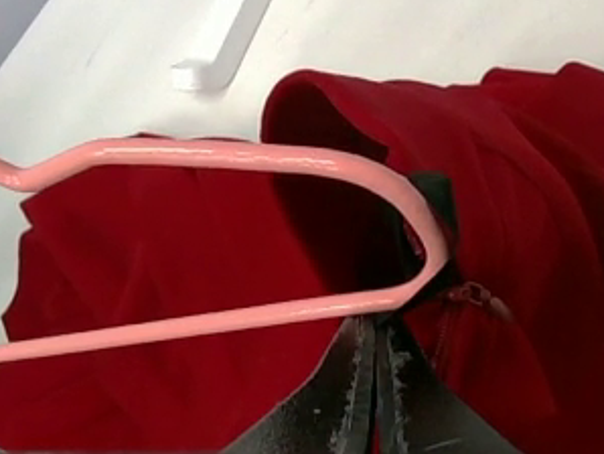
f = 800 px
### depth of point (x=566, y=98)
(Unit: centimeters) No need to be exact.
It's about 31 cm away.

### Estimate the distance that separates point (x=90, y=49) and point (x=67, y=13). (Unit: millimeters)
It comes to 70 mm.

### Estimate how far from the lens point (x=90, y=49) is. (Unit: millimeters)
Around 663 mm.

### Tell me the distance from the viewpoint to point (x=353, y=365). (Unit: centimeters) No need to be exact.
Roughly 11 cm.

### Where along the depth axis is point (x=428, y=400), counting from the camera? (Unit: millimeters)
Estimated at 96 mm.

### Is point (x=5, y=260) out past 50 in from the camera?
Nope

